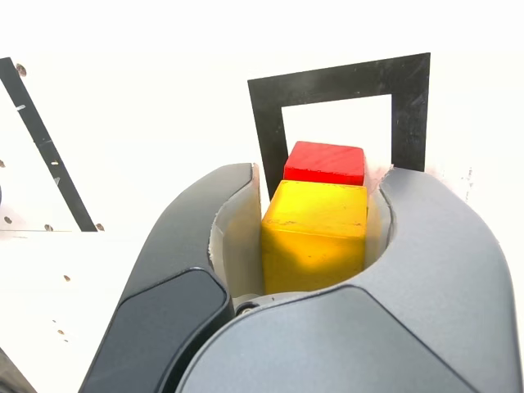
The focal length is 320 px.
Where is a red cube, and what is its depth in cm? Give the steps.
Position in the image: (325, 164)
Edge pixels: (287, 159), (364, 166)
Size in pixels = √((364 − 287)² + (166 − 159)²) = 77 px
Physical size ≈ 4.1 cm
Distance from the camera = focal length × physical size ÷ size in pixels = 320 × 4.1 ÷ 77 = 17.0 cm
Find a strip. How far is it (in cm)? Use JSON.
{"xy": [40, 147], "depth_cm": 26.0}
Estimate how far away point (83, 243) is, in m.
0.306
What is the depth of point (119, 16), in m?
0.190
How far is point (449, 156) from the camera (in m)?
0.179
